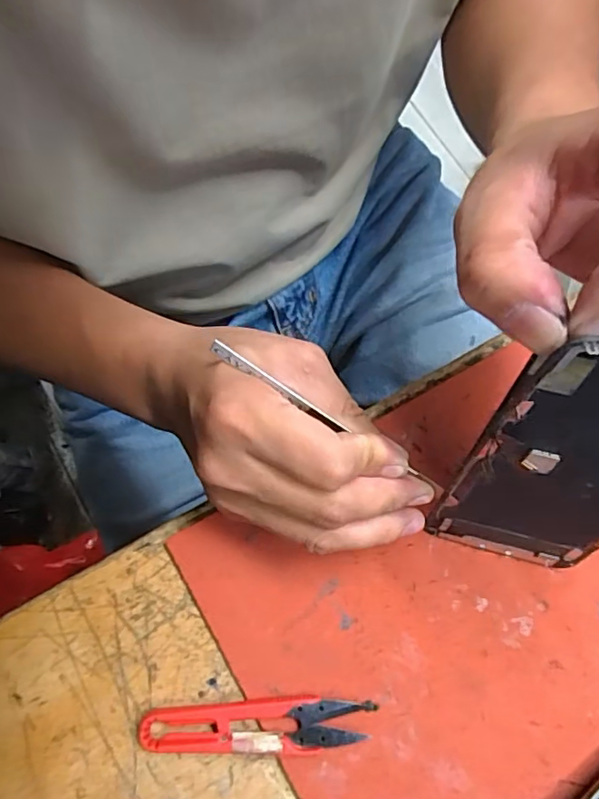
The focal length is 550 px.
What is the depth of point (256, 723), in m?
0.25
